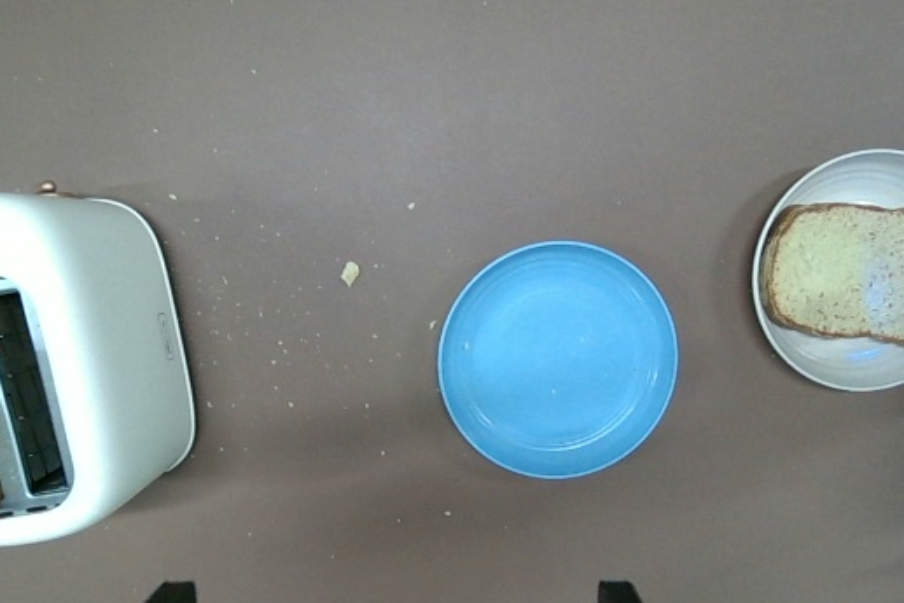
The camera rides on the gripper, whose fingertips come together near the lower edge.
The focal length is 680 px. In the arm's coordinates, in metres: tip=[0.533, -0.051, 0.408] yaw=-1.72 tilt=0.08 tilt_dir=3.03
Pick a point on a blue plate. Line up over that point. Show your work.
Blue plate: pixel (560, 345)
Where the gripper would land: (429, 331)
Error right in the image ≈ 0.111 m
Error up in the image ≈ -0.014 m
Image right, in the arm's axes = (cos(yaw), sin(yaw)) = (cos(-1.72), sin(-1.72)) = (-0.149, -0.989)
Image up, in the arm's axes = (-sin(yaw), cos(yaw)) = (0.989, -0.149)
Move = error right × image right + error up × image up = 0.111 × (-0.149, -0.989) + (-0.014) × (0.989, -0.149) = (-0.030, -0.108) m
New position = tip + move = (0.533, -0.051) + (-0.030, -0.108) = (0.503, -0.159) m
Distance to move = √((-0.030)² + (-0.108)²) = 0.112 m
Already lined up (within 0.02 m)? 0.112 ≥ 0.02, so no
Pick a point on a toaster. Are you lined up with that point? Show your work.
Toaster: pixel (49, 280)
Where the gripper would land: (429, 331)
Error right in the image ≈ -0.226 m
Error up in the image ≈ 0.060 m
Image right, in the arm's axes = (cos(yaw), sin(yaw)) = (cos(-1.72), sin(-1.72)) = (-0.149, -0.989)
Image up, in the arm's axes = (-sin(yaw), cos(yaw)) = (0.989, -0.149)
Move = error right × image right + error up × image up = -0.226 × (-0.149, -0.989) + 0.060 × (0.989, -0.149) = (0.093, 0.215) m
New position = tip + move = (0.533, -0.051) + (0.093, 0.215) = (0.626, 0.164) m
Distance to move = √(0.093² + 0.215²) = 0.234 m
Lined up (within 0.02 m)? 0.234 ≥ 0.02, so no
